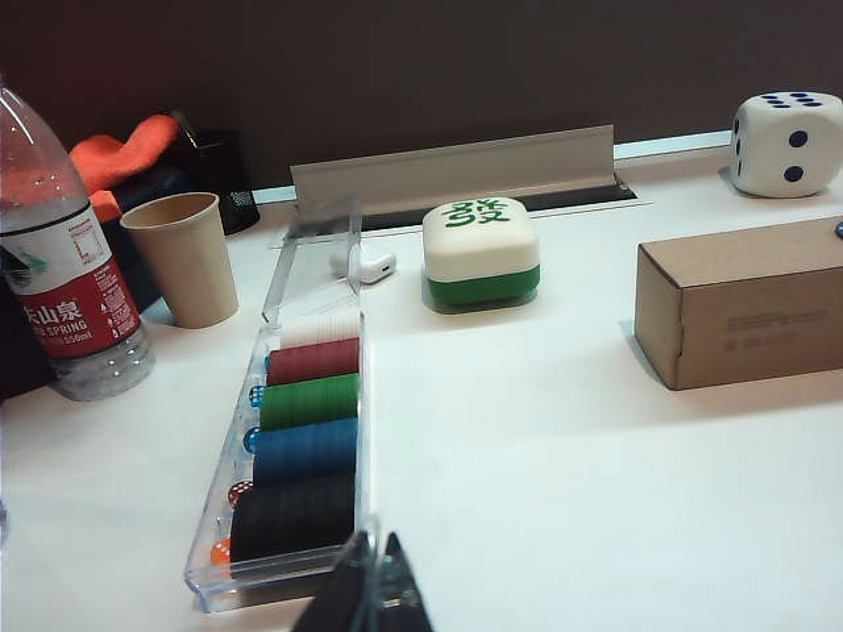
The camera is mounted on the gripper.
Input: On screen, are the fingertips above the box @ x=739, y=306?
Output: No.
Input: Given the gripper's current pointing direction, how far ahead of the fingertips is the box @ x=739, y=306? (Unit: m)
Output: Around 0.224 meters forward.
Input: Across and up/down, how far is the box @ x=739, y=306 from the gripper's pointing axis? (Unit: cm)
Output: It's 17.3 centimeters to the right and 7.3 centimeters down in the gripper's frame.
